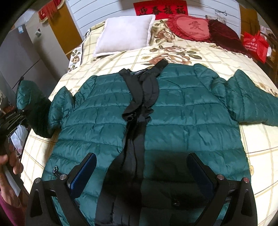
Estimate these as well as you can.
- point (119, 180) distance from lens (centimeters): 14.8
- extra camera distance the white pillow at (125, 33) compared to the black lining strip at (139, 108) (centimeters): 30.2
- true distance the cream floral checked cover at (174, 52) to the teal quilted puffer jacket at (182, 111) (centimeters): 39.8
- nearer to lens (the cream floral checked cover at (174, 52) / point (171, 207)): point (171, 207)
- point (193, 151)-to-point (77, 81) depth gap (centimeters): 32.4
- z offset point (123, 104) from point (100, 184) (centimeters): 10.1
